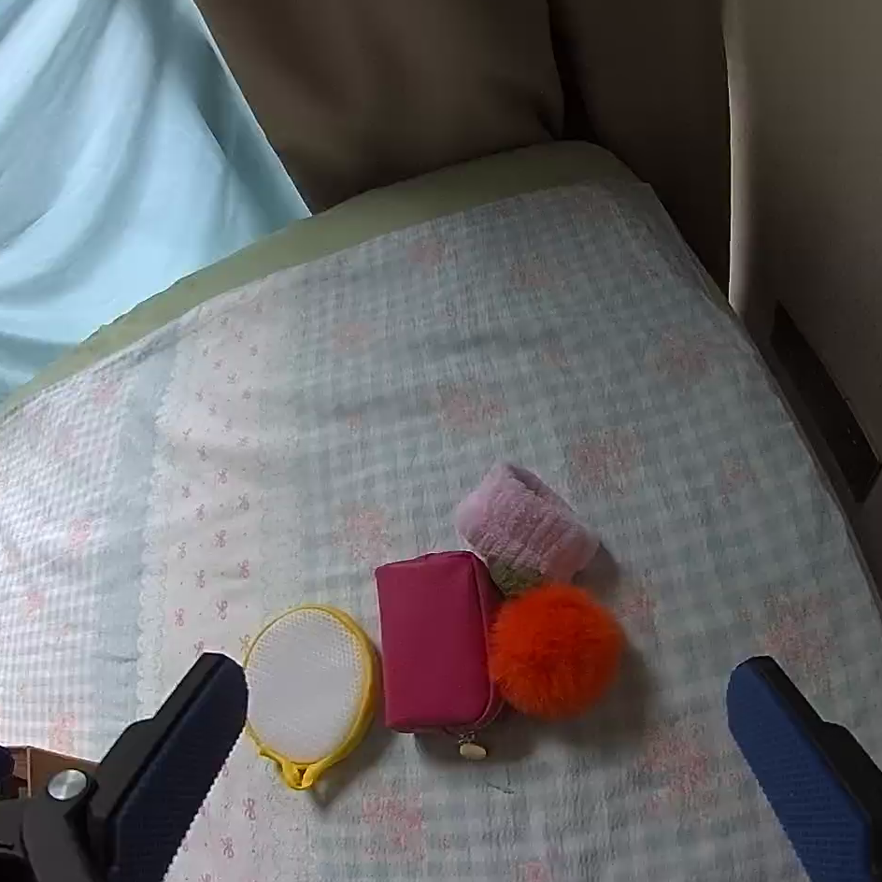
Operator: I'd like to know the width of the orange pompom. Measure in inches.
Robot: 2.7 inches
Operator: From this vantage point, how far off is the magenta pouch in inches?
Robot: 12.4 inches
Operator: Estimate how far from the lens the orange pompom is. Measure in inches.
Robot: 10.8 inches
